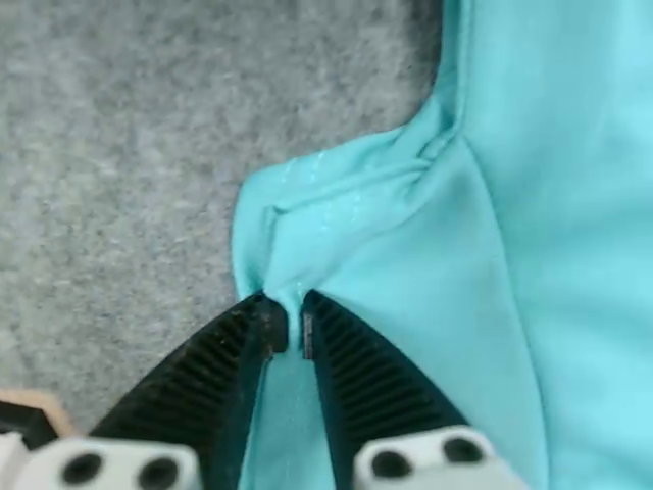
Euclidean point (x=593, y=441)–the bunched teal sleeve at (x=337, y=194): 0.102 m
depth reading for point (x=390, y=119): 0.104 m
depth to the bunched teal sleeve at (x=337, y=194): 0.106 m
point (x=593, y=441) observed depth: 0.131 m
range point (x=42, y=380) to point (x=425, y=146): 0.118 m
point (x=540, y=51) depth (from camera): 0.096 m
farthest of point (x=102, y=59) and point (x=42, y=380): point (x=42, y=380)
